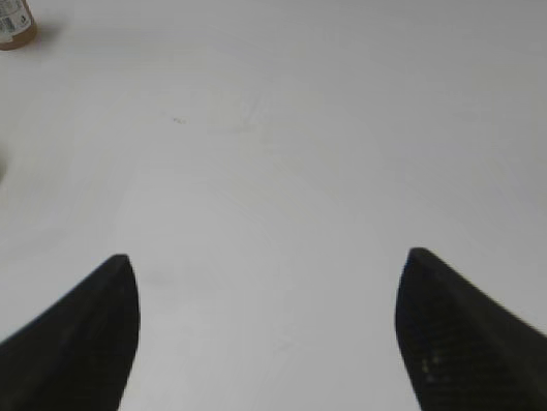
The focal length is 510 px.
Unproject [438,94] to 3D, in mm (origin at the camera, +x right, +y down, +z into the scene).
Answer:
(150, -100, 458)

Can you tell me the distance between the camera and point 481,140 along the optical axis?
0.43 meters

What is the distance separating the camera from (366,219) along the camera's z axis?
38.4 cm

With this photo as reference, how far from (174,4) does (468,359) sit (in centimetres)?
54.2

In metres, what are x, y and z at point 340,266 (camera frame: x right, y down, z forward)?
(0.048, 0.043, 0.363)

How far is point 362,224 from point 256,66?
20.0cm

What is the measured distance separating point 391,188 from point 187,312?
0.18m

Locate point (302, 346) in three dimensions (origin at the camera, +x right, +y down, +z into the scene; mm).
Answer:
(19, 91, 331)

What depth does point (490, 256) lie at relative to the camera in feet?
1.20

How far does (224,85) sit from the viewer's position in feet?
1.55

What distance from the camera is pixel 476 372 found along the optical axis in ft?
0.28

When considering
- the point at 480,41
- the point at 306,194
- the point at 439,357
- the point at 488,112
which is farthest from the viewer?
the point at 480,41

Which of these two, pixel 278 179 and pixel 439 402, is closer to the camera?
pixel 439 402

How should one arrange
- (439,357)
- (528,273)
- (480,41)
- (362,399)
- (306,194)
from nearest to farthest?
(439,357) < (362,399) < (528,273) < (306,194) < (480,41)

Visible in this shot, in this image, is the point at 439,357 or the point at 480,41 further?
the point at 480,41

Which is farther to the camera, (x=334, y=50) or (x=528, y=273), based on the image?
(x=334, y=50)

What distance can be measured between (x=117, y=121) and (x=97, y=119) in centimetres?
1.8

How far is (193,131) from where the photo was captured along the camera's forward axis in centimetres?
44.1

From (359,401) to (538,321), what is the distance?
131mm

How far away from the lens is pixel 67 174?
41.9cm

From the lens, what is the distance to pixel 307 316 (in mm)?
343

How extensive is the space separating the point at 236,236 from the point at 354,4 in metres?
0.31

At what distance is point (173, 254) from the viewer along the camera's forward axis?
0.37 meters
